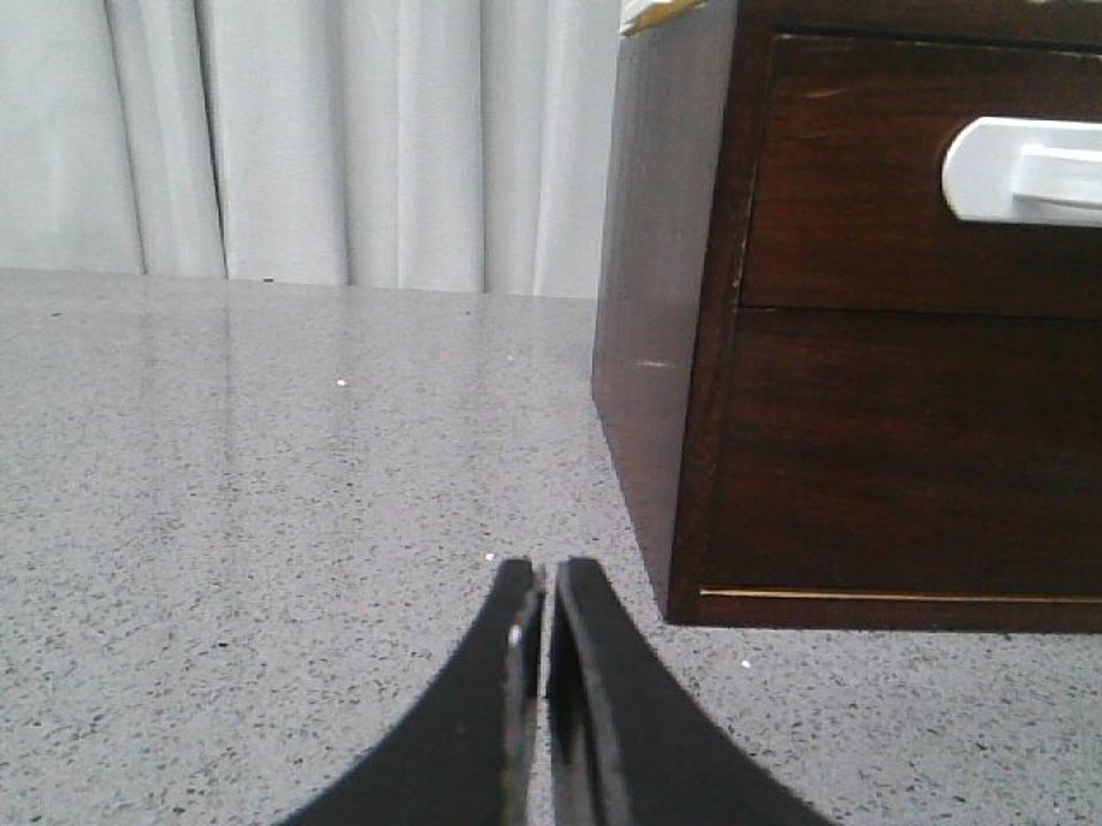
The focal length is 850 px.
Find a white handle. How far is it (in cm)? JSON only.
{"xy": [1025, 172], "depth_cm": 24.7}
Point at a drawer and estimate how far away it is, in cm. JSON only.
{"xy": [861, 207], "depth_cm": 25.7}
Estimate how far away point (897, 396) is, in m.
0.277
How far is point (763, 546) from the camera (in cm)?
29.2
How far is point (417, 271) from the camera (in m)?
0.746
